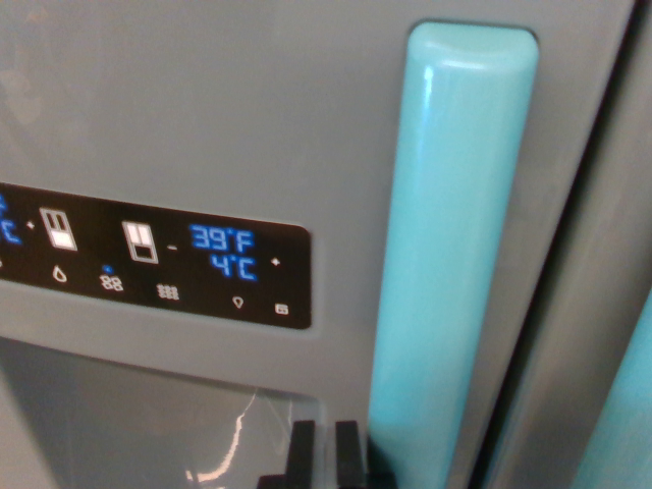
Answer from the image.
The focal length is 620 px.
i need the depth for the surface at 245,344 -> The depth is 17.5 centimetres.
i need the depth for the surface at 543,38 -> The depth is 11.6 centimetres.
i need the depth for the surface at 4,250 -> The depth is 17.4 centimetres.
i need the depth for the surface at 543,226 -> The depth is 13.3 centimetres.
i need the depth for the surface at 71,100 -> The depth is 14.4 centimetres.
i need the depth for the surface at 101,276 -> The depth is 17.3 centimetres.
